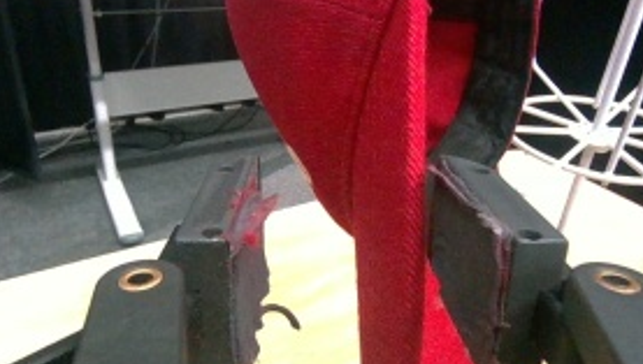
From this vantage point, how far off is the brim @ <391, 251> (centimeters)? Tell me briefly.
=> Somewhere near 10 centimetres.
depth of pixel <121, 24> relative to pixel <470, 186>, how much more
Measure in centimeters. Tell me briefly.
=> By about 169 centimetres.
Checking: how far is pixel <121, 24> from pixel <456, 258> (centimeters)? Tell me briefly.
=> My estimate is 194 centimetres.
What's the camera depth reading for pixel <456, 258> (centimeters)? Tell me briefly.
=> 9 centimetres from the camera.
Depth comparison between pixel <546, 318> and pixel <586, 193>: which is farther? Tell me briefly.
=> That would be pixel <586, 193>.
Guess how far pixel <407, 325> is from the lens. Measure in centimeters. Tell me briefly.
=> Depth: 10 centimetres.
